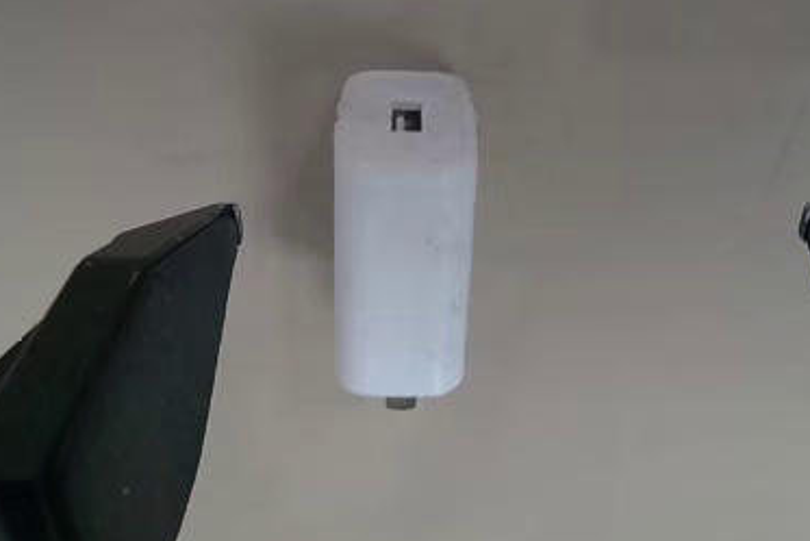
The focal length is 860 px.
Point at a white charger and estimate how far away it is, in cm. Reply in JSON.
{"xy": [402, 235], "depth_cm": 13.0}
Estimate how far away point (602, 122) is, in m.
0.15
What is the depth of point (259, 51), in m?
0.14
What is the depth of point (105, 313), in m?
0.07
